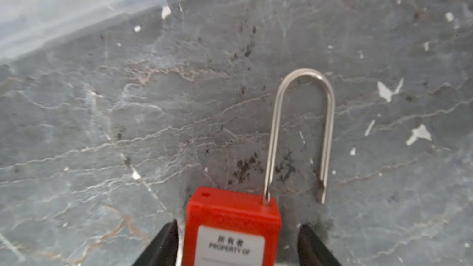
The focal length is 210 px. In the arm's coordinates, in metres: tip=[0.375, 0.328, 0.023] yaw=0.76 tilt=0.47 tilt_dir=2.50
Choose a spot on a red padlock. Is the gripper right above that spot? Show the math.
Red padlock: at (231, 251)
Going straight down, the gripper lands at: (234, 233)
Gap right in the picture ≈ 0.000 m
Gap up in the picture ≈ -0.003 m
Picture right, in the arm's axes = (cos(yaw), sin(yaw)) = (cos(0.76), sin(0.76)) = (0.725, 0.689)
Picture up, in the arm's axes = (-sin(yaw), cos(yaw)) = (-0.689, 0.725)
Move = gap right · picture right + gap up · picture up = 0.000 · (0.725, 0.689) + (-0.003) · (-0.689, 0.725) = (0.002, -0.002) m
New position = tip + move = (0.375, 0.328) + (0.002, -0.002) = (0.377, 0.326) m
Distance to move = √(0.002² + (-0.002)²) = 0.003 m
Lined up (within 0.02 m)? 0.003 < 0.02, so yes
